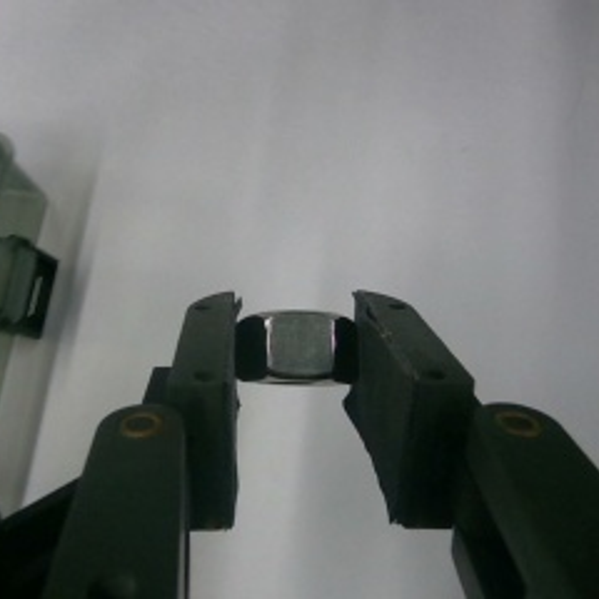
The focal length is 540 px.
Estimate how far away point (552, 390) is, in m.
0.16
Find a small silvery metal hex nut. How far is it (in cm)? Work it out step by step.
Location: (293, 343)
Endpoints: (294, 310), (294, 383)
Size in the image = 383 - 310 = 73 px
Real size ~ 1.1 cm
Depth = focal length * real size / size in the image = 540 * 1.1 / 73 = 8.1 cm
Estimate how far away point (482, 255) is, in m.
0.17
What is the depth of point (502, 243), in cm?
17.4
